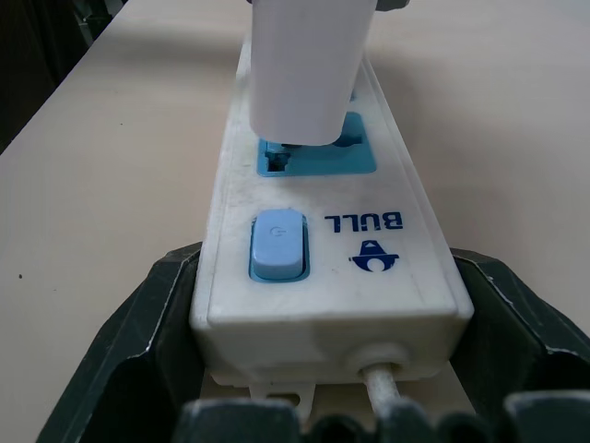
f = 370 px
Where in the image can you see a pale blue switch? Don't guess: give NOT_FOUND if it isn't shown.
=> (278, 244)
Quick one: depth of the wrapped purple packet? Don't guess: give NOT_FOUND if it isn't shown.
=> NOT_FOUND
For this image, determine the depth of point (507, 326).
=> 6.3 centimeters
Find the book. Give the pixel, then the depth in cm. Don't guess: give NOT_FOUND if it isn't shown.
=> NOT_FOUND
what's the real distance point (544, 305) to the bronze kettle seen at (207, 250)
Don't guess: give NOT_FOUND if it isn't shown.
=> NOT_FOUND
